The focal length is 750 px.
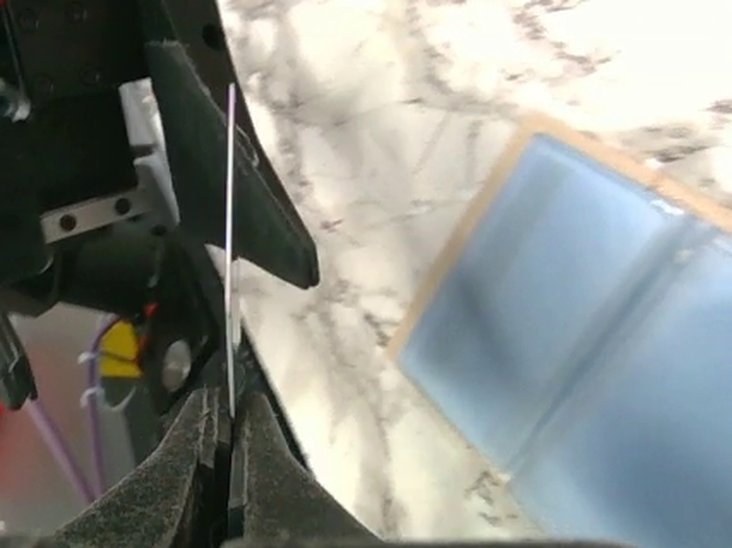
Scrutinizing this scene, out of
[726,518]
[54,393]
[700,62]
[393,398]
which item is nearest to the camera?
[726,518]

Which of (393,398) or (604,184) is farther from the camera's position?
(393,398)

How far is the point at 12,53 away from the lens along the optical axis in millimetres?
207

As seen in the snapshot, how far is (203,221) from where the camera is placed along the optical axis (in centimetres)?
23.0

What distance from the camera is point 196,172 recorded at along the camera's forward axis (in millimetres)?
223

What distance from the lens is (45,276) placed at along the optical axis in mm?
400

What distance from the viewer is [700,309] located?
204 millimetres

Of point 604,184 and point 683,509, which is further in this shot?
point 604,184

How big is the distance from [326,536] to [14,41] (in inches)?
7.31

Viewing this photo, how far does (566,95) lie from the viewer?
0.865 feet

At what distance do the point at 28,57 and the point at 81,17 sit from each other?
0.020 meters

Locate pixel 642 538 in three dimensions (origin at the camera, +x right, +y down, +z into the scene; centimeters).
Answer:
(7.0, 6.8, 19.9)

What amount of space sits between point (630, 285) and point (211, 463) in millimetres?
155

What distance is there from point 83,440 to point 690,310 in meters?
0.437

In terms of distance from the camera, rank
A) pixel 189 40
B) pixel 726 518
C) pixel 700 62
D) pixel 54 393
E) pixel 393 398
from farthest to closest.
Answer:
1. pixel 54 393
2. pixel 393 398
3. pixel 700 62
4. pixel 189 40
5. pixel 726 518

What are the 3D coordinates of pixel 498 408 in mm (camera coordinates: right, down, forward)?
(41, 43, 244)

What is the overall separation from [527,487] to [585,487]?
2.0cm

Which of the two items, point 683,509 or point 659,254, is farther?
point 659,254

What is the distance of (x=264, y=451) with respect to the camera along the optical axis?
0.337ft

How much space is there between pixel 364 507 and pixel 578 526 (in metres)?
0.099

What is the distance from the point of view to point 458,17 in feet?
1.032

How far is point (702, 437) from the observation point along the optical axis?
19.4 centimetres

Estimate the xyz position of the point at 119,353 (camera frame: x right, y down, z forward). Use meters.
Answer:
(-0.172, 0.055, 0.499)
